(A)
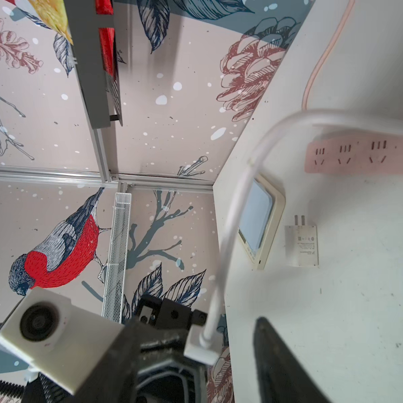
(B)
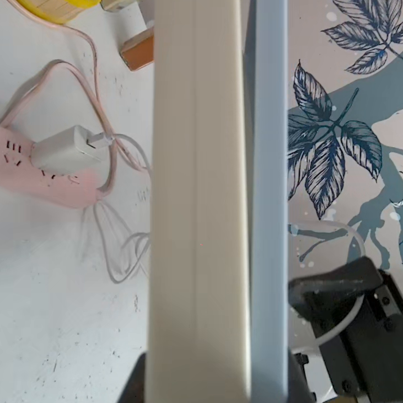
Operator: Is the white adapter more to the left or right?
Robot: left
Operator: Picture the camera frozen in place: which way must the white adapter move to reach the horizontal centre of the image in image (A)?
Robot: left
